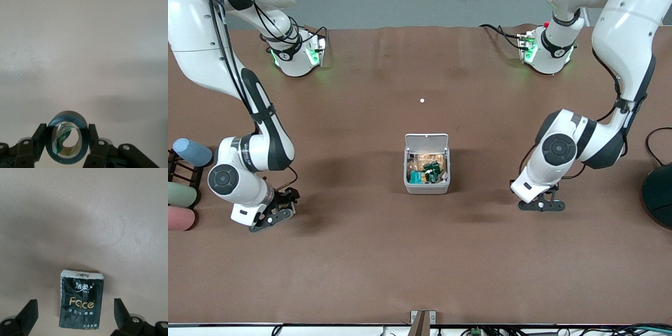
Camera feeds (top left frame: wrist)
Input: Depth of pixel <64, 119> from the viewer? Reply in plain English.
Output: Relative to the camera, pixel <64, 119> sits at a depth of 14.2 centimetres.
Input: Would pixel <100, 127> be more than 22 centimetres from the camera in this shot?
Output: Yes
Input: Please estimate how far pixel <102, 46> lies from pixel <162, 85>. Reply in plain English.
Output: The distance of pixel <102, 46> from pixel <162, 85> is about 13.5 centimetres.
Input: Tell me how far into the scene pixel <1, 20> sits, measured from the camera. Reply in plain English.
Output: Along the camera's viewing axis, pixel <1, 20> is 26.8 centimetres out.
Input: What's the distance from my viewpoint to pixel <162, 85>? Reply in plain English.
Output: The depth of pixel <162, 85> is 26.6 centimetres.
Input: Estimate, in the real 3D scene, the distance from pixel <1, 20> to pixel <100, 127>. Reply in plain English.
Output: Pixel <1, 20> and pixel <100, 127> sit about 30.2 centimetres from each other.
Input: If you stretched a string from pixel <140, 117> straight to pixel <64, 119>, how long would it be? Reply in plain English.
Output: The vector from pixel <140, 117> to pixel <64, 119> has a length of 19.2 centimetres.
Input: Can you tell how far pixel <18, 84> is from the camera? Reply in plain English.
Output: Along the camera's viewing axis, pixel <18, 84> is 28.5 centimetres out.
